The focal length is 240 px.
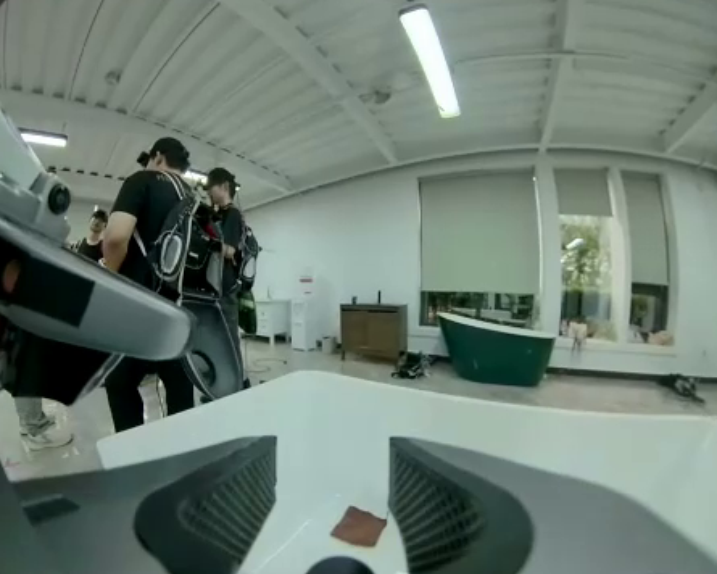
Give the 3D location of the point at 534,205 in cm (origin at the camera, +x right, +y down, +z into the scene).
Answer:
(226.3, -108.1, 281.2)

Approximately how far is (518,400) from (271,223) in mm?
4565

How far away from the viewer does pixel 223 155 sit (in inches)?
112.02

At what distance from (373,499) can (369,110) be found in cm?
320.0

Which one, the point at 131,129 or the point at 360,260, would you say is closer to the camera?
the point at 131,129

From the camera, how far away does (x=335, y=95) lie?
196.5cm

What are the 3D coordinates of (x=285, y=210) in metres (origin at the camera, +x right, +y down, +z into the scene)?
(-1.297, -1.421, 4.284)

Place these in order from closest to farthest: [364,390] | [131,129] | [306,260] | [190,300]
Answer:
[364,390] → [190,300] → [131,129] → [306,260]

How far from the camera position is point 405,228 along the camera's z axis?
3.442m

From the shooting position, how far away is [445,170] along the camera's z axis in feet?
10.528

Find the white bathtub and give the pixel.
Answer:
(619, 465)

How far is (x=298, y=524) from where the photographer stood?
0.547m

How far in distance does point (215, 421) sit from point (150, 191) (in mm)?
895

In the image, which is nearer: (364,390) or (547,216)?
(364,390)

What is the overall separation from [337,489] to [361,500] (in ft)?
0.319

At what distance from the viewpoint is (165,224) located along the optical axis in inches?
29.87

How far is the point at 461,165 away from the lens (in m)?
3.117

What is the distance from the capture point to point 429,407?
64.8 centimetres

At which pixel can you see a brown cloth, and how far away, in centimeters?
[361, 528], 55.3 centimeters
